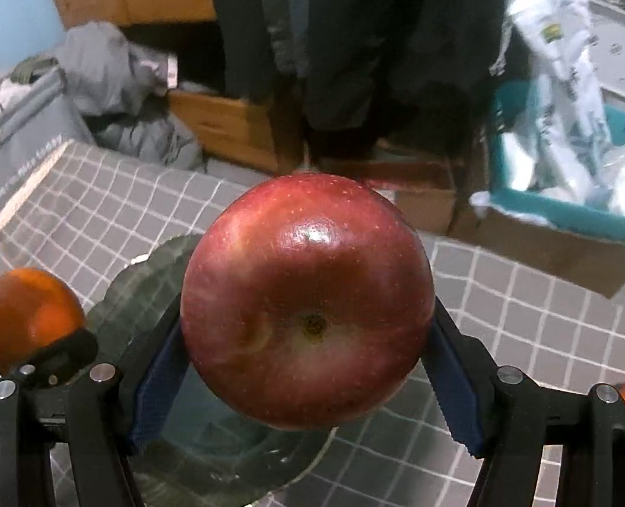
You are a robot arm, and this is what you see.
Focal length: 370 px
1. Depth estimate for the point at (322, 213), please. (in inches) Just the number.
3.4
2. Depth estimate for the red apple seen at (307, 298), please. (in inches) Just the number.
3.3
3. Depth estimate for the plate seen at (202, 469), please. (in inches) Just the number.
9.0
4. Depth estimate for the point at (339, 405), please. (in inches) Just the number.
3.4
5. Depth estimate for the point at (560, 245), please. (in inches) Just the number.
16.9
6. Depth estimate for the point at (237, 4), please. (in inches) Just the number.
18.9
